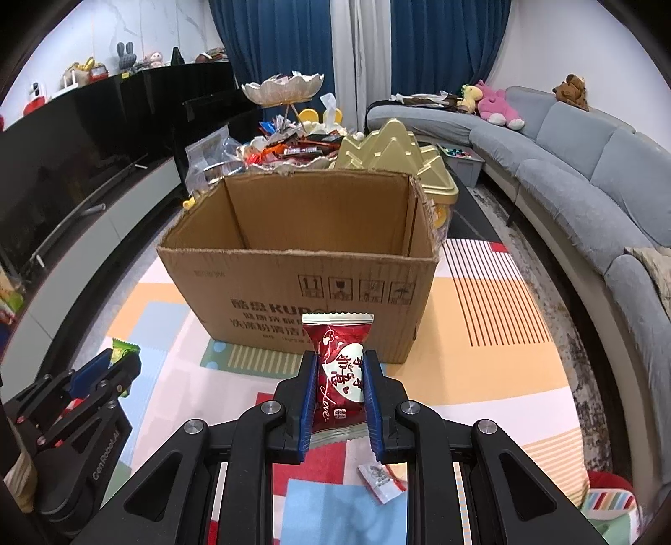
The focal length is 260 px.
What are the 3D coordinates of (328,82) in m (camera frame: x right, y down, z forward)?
(-0.101, -1.912, 1.834)

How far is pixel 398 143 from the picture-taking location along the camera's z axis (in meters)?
0.318

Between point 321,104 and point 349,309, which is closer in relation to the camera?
point 349,309

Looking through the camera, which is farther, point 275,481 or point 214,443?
point 275,481

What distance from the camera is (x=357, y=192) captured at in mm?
275

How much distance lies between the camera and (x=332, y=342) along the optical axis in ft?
0.372

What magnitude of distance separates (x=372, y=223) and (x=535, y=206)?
1.026 meters

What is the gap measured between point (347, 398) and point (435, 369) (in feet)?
0.636

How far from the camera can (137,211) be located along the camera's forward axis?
3.478ft

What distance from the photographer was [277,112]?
2030 mm

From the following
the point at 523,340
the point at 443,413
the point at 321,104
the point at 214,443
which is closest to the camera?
the point at 214,443

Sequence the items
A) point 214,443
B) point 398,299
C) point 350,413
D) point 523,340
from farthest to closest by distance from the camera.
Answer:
1. point 523,340
2. point 398,299
3. point 350,413
4. point 214,443

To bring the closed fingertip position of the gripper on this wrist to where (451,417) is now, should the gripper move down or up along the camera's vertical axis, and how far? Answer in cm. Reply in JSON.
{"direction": "down", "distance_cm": 9.2}

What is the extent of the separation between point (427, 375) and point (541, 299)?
0.887 meters

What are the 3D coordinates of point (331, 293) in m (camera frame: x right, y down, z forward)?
(-0.006, 0.003, 0.187)

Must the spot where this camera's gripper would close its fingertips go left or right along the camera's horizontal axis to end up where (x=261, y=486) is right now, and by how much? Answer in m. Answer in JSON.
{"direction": "left", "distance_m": 0.019}

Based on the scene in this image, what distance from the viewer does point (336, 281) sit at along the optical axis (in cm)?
17.7

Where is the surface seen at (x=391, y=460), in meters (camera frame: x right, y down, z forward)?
(0.015, 0.049, 0.061)

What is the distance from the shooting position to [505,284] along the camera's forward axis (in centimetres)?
33.9

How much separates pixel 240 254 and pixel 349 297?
3.30 inches

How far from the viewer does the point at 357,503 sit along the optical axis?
0.167 metres

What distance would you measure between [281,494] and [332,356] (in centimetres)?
17.5

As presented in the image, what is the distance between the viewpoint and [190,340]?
0.969 ft

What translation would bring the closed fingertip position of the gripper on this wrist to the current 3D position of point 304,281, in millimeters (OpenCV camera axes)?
(-26, -42, 52)

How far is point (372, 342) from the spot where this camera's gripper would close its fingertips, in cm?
10.8

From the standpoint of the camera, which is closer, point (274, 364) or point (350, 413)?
point (350, 413)

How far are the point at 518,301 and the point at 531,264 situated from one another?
879 mm
